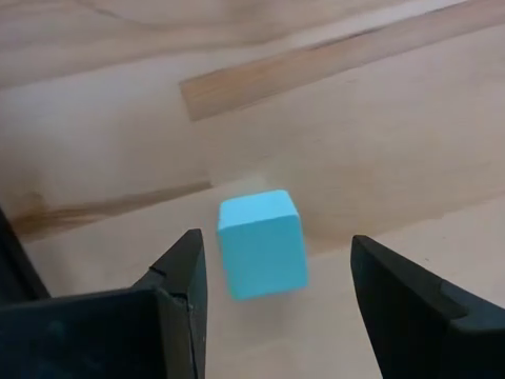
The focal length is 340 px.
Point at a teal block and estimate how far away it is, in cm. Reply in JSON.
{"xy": [260, 236], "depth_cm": 11.9}
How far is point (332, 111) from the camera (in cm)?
14.2
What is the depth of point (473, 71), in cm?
14.3
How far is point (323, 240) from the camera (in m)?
0.16
